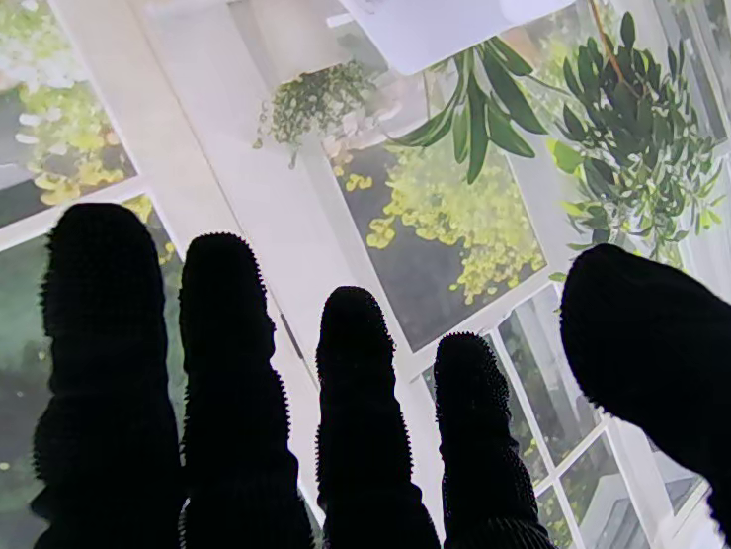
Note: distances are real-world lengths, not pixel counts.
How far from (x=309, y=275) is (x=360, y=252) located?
47mm

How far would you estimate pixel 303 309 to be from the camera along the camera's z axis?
42.3cm

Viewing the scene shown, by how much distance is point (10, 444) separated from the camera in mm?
334

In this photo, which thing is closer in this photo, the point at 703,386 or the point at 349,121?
the point at 703,386

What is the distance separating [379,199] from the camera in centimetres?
44.8

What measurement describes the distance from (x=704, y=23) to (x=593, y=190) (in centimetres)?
40.0

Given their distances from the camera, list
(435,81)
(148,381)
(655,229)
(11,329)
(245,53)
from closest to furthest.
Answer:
(148,381)
(11,329)
(245,53)
(435,81)
(655,229)

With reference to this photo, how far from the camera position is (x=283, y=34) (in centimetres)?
41.4

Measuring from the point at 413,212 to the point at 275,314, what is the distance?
147 mm

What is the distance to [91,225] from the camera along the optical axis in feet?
0.28

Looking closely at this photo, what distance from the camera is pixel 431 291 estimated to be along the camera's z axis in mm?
472

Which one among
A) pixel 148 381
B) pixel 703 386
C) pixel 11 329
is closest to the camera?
pixel 703 386

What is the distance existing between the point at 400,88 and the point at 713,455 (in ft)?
1.43

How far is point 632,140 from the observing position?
2.063ft

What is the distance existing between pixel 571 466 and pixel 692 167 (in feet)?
1.38

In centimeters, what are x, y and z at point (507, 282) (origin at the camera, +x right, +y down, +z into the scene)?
(13.1, 0.7, 51.0)

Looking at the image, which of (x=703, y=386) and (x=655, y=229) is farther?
(x=655, y=229)

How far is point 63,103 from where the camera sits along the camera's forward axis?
0.35 meters

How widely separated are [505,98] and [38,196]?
1.328ft

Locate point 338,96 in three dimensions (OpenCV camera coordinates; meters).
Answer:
(-0.022, -0.142, 0.433)

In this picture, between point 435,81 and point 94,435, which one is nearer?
point 94,435

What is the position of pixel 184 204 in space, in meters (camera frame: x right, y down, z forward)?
(-0.130, -0.050, 0.381)

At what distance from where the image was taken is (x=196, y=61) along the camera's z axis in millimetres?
384
